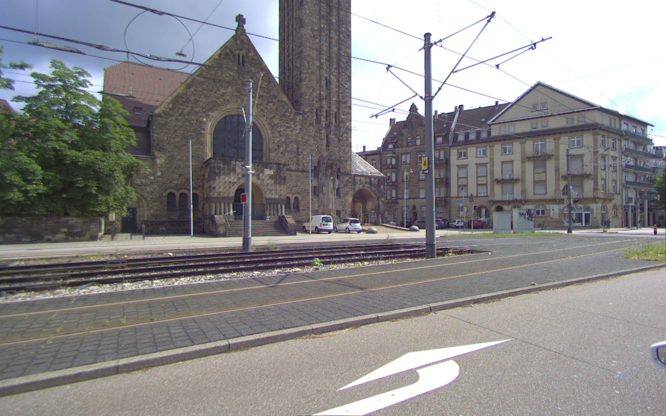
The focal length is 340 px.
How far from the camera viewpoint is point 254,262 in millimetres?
11442

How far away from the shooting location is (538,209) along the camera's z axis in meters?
58.9

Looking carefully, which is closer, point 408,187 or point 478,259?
point 478,259

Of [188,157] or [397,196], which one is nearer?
[188,157]

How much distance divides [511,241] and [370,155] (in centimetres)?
6132

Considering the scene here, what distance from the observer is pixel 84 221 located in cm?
2363

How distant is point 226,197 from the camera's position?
31.6 metres

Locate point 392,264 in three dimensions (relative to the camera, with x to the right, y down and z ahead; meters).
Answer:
(1.58, 1.44, 9.52)

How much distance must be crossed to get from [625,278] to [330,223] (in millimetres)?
28754

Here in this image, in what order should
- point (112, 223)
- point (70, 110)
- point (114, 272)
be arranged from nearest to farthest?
point (114, 272) → point (70, 110) → point (112, 223)

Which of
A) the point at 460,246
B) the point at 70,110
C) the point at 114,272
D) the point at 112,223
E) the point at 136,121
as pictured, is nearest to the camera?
the point at 114,272

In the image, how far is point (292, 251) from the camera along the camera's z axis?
13.9 m

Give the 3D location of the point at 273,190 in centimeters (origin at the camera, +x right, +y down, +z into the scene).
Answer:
(-613, -189, 3389)

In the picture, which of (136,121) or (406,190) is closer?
(136,121)

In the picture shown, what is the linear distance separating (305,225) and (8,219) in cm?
2340

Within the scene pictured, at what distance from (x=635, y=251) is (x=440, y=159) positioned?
187ft

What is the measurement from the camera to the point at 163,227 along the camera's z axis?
105ft

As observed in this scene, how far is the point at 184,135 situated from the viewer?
3310cm

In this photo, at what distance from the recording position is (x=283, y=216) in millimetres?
32632

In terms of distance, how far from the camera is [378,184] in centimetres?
4526

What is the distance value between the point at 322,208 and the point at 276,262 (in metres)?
30.4

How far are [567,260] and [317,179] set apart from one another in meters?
32.2

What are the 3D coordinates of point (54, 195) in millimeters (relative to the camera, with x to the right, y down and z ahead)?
(-19166, -1017, 23308)
